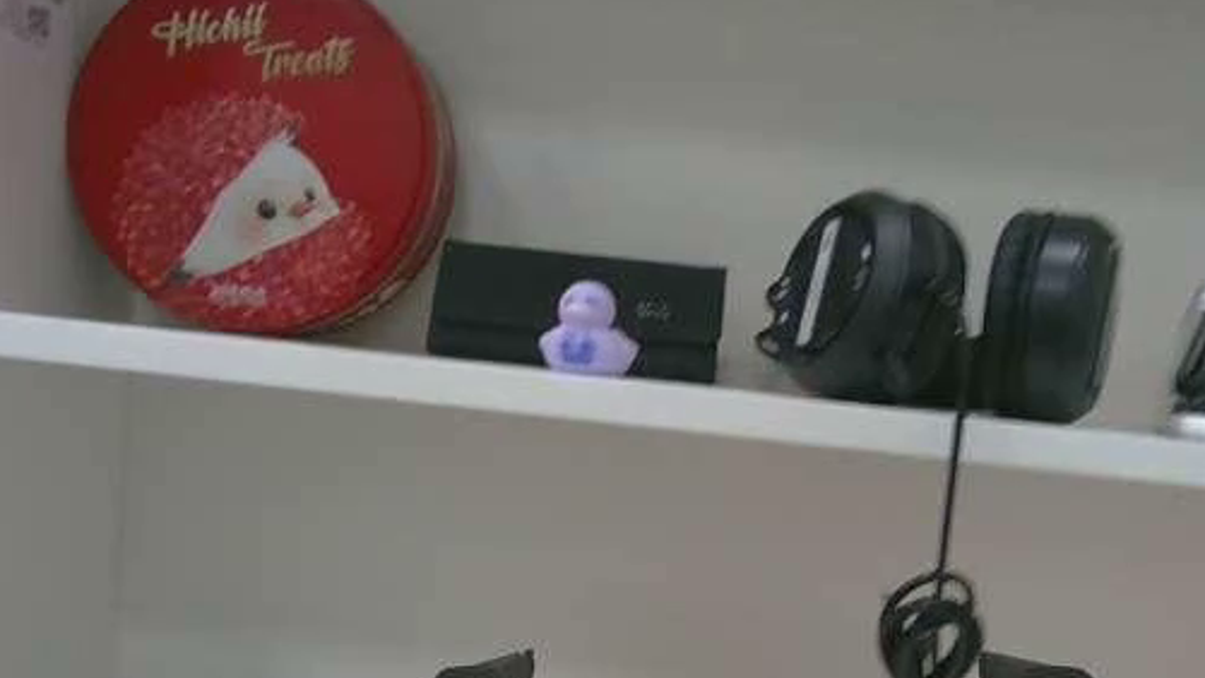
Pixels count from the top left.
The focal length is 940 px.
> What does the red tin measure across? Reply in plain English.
That'd be about 22 cm.
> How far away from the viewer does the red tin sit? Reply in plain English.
Depth: 54 cm.
